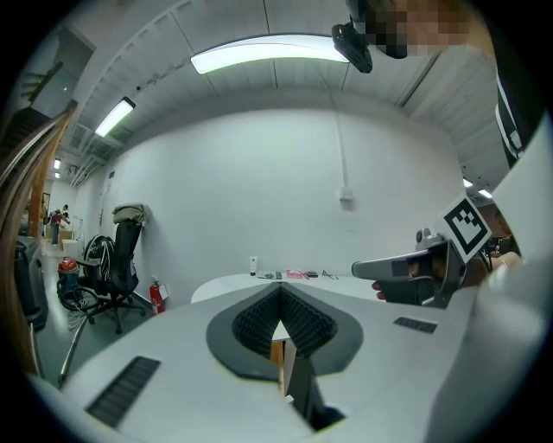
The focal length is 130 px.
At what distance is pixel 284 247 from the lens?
0.843 m

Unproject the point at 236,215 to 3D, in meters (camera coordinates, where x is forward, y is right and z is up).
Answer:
(0.902, -0.284, 0.018)

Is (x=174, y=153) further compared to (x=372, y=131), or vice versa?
(x=174, y=153)

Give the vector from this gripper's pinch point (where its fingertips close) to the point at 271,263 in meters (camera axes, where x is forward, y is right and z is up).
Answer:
(0.730, -0.038, -0.247)

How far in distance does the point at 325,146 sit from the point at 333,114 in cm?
39.5

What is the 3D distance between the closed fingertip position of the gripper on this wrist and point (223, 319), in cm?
6.4

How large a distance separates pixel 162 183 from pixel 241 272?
3.771 ft

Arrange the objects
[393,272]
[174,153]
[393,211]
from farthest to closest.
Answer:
[174,153] → [393,211] → [393,272]

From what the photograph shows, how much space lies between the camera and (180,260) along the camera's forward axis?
0.913 metres

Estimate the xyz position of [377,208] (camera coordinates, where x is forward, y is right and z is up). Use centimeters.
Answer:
(80.2, 72.7, 6.8)

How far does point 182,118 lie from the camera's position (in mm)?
1099

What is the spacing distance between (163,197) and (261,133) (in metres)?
1.064

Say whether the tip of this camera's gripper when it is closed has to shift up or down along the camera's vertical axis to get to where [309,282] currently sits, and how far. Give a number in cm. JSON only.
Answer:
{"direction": "down", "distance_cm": 30.6}

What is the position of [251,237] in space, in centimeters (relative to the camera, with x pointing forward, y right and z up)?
(87.3, -16.7, -13.0)

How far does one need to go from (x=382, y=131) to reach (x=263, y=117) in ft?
3.590

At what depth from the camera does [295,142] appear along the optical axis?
36.33 inches

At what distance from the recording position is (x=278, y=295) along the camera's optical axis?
0.100 meters

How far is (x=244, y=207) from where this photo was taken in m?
0.903

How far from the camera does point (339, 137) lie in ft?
2.925

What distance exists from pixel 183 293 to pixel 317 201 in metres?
1.311

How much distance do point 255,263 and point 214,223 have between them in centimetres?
44.4

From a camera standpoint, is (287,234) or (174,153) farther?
(174,153)

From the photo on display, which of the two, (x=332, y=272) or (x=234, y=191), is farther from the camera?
(x=234, y=191)

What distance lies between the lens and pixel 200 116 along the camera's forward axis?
1.070 metres

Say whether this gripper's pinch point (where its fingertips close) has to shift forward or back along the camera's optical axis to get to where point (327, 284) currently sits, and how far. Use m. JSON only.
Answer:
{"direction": "forward", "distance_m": 0.543}

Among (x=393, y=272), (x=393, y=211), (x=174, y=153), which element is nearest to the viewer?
(x=393, y=272)

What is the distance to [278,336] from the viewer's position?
27.0cm
